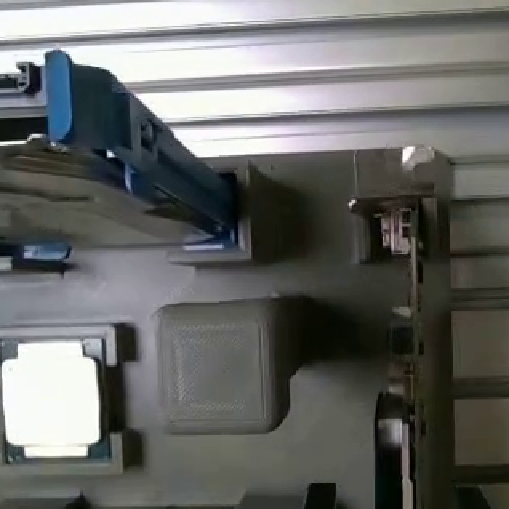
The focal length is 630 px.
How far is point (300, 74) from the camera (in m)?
0.28
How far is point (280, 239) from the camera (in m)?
0.27
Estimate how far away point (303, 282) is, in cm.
27.5
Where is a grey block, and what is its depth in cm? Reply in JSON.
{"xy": [228, 359], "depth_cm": 13.6}
